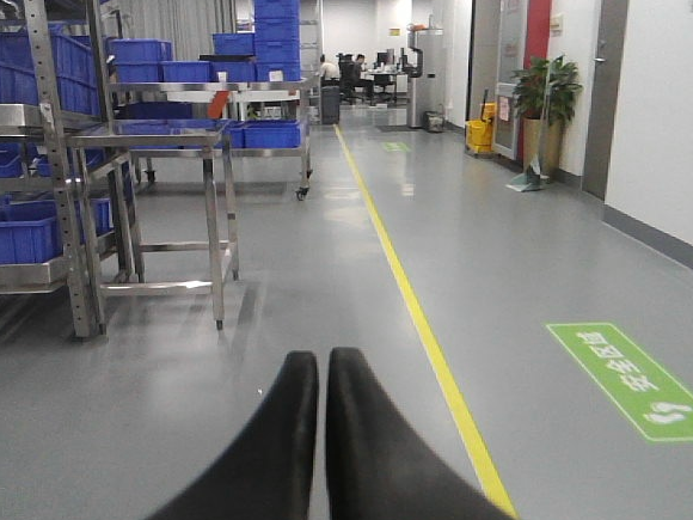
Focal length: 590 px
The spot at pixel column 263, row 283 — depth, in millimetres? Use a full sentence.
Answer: From where the picture was taken, the spot at pixel column 263, row 283 is about 2795 mm away.
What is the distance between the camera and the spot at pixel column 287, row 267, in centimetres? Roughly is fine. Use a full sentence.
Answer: The camera sees the spot at pixel column 287, row 267 at a depth of 302 cm.
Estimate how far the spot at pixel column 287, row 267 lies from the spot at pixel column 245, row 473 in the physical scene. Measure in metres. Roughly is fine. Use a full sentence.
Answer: The actual distance between the spot at pixel column 245, row 473 and the spot at pixel column 287, row 267 is close to 2.96 m.
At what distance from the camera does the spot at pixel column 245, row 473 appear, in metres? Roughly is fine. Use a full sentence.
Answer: The spot at pixel column 245, row 473 sits 0.07 m from the camera.
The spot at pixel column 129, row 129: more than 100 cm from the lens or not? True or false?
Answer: True.
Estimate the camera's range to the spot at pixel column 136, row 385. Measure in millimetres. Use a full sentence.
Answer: Seen from the camera, the spot at pixel column 136, row 385 lies at a depth of 1928 mm.
